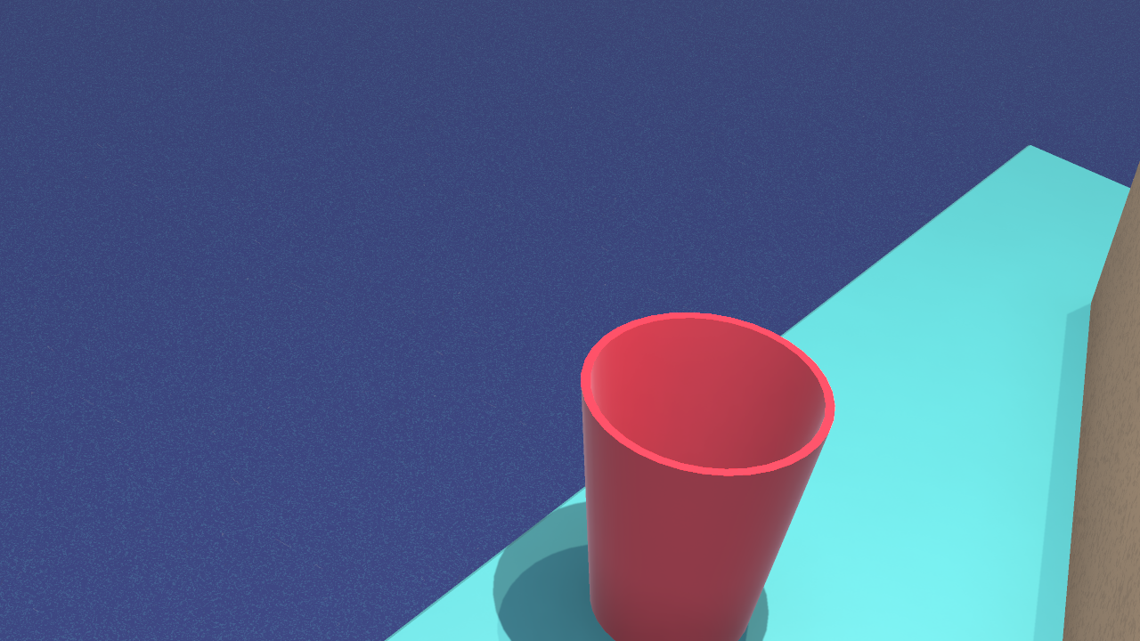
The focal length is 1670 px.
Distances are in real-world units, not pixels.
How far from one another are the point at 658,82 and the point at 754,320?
0.666 meters

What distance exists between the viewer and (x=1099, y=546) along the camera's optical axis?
1.831 feet

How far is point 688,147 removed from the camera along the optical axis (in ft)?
8.716

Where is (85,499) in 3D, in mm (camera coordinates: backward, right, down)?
(-1909, -554, 204)

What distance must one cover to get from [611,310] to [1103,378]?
5.395 ft

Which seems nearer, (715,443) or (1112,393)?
(715,443)

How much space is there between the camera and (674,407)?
0.573 meters

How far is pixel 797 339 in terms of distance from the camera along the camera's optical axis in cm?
71.3

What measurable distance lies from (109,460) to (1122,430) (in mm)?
1576

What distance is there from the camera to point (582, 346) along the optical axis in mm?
2218

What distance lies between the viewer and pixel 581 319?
89.25 inches

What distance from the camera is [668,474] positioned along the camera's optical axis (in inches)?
19.63

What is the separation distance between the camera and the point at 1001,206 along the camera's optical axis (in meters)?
0.815

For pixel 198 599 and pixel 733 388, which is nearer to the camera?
pixel 733 388

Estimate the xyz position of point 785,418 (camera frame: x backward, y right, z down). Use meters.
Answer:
(-0.555, 0.071, 0.033)

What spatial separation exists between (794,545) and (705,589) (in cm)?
8.7
